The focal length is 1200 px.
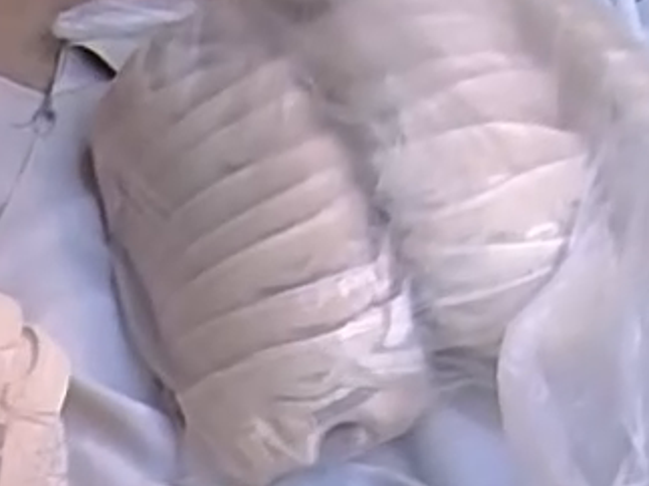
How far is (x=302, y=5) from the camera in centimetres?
87.2

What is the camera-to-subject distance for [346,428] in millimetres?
788

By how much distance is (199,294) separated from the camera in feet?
2.642

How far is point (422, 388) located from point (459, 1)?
28.7cm

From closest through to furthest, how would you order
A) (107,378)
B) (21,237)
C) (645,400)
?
1. (645,400)
2. (107,378)
3. (21,237)

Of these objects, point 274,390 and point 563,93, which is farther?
point 563,93

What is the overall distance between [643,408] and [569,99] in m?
0.241

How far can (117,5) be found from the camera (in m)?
1.063

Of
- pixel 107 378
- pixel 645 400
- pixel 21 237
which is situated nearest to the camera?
pixel 645 400

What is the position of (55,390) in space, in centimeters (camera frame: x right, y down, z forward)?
(-15.6, 8.6, 68.9)

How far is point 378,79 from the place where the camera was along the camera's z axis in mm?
834

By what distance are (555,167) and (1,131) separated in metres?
0.484

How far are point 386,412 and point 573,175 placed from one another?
0.208m

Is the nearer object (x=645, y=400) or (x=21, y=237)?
(x=645, y=400)

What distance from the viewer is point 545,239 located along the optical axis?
31.78 inches

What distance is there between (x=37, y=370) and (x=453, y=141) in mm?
316

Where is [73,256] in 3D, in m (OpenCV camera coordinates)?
(-0.197, 0.010, 0.935)

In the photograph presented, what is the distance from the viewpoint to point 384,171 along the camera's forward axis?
802 millimetres

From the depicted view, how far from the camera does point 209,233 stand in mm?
809

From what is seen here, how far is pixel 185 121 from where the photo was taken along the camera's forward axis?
0.860 meters

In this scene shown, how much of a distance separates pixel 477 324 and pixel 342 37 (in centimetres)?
22.4

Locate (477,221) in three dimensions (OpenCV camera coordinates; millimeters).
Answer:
(100, -13, 801)
